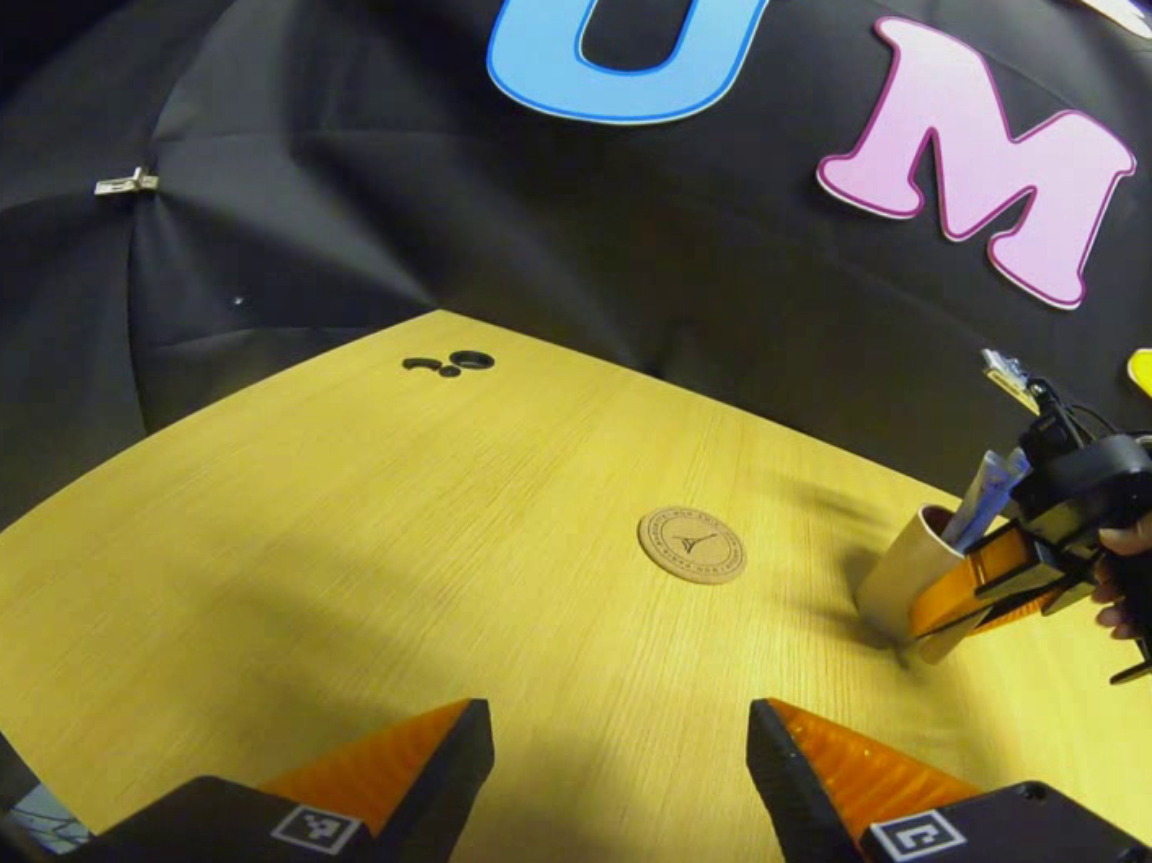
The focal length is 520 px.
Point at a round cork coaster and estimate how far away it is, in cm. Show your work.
Position in the image: (691, 544)
Edges: (638, 526), (744, 562)
Apparent size = sqrt((744 - 638)^2 + (562 - 526)^2) = 112 px
Actual size ≈ 9.3 cm
Depth = focal length * actual size / apparent size = 520 * 9.3 / 112 = 43.2 cm
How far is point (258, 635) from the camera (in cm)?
22.4
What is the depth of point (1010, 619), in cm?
29.5
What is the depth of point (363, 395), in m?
0.450
